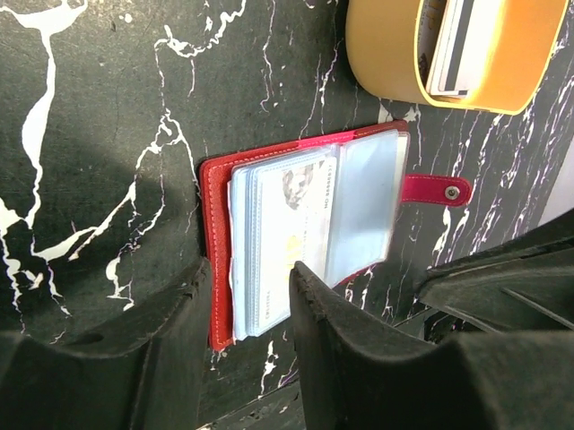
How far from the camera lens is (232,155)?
172 millimetres

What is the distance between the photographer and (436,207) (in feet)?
1.152

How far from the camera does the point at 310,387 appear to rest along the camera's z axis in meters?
0.095

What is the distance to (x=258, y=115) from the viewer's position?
17.6 cm

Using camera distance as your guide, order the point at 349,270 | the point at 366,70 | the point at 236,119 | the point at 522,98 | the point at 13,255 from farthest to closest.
the point at 522,98 → the point at 349,270 → the point at 366,70 → the point at 236,119 → the point at 13,255

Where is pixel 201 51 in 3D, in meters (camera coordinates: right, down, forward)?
(-0.033, -0.063, 0.146)

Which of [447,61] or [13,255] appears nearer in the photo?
[13,255]

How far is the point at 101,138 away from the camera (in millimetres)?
130

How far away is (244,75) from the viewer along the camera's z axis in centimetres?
16.4

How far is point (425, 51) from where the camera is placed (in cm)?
22.5

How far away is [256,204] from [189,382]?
8.8 cm

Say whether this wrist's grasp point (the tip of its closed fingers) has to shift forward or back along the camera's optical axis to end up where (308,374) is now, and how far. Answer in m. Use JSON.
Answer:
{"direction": "back", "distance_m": 0.050}

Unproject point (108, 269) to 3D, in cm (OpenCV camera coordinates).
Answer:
(-7.1, 2.1, 14.7)

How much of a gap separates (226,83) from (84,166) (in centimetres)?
6.6

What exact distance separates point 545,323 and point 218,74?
0.196m

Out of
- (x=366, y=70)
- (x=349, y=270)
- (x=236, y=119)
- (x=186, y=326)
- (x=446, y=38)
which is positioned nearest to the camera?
(x=186, y=326)

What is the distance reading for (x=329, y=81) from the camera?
20.2 cm

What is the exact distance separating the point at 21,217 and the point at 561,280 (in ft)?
0.735

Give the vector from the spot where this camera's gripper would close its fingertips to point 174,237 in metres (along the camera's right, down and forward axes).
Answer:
(-0.034, -0.009, 0.017)

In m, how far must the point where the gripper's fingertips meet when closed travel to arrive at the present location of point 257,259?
0.038

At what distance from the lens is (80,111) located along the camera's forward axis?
0.122m

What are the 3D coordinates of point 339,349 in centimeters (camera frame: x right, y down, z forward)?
(0.9, 2.3, 6.7)

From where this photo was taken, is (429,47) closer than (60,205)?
No

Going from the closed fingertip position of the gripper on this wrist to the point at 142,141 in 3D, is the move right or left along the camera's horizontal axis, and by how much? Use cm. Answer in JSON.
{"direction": "left", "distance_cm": 3.9}

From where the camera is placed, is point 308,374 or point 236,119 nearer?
point 308,374

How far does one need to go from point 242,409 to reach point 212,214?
0.149m

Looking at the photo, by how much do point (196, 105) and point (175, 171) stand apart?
0.028m
